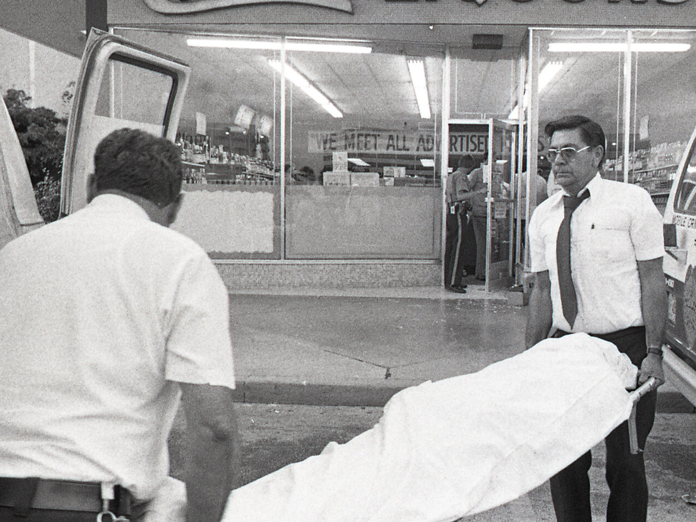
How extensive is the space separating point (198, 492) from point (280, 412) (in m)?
4.80

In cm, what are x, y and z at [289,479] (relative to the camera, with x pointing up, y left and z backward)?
(-60, 16, -238)

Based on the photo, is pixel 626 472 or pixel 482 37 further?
pixel 482 37

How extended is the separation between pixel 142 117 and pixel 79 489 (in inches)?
400

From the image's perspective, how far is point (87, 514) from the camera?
1801 millimetres

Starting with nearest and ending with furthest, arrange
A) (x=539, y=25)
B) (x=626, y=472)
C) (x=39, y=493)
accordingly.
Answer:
(x=39, y=493) → (x=626, y=472) → (x=539, y=25)

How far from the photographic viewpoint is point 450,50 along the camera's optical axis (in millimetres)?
11774

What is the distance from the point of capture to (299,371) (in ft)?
23.6

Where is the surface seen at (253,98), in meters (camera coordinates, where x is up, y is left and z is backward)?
(2.25, 1.29, -12.15)

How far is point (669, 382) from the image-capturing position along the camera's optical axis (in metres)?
6.13

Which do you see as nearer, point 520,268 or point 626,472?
point 626,472

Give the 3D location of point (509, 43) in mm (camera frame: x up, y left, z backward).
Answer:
(2902, -2160, -11552)

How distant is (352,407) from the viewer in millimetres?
6764

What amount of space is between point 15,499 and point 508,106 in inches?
433

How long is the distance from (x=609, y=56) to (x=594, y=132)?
8.22 m

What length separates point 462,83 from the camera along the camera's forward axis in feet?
39.3

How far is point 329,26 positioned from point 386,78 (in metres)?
1.24

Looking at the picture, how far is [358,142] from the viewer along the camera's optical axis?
40.3ft

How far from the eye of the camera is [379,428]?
2.59 m

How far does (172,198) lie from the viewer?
7.03 ft

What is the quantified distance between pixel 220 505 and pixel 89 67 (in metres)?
1.84

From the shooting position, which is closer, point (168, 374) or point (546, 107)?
point (168, 374)

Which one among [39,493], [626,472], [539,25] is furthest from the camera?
[539,25]
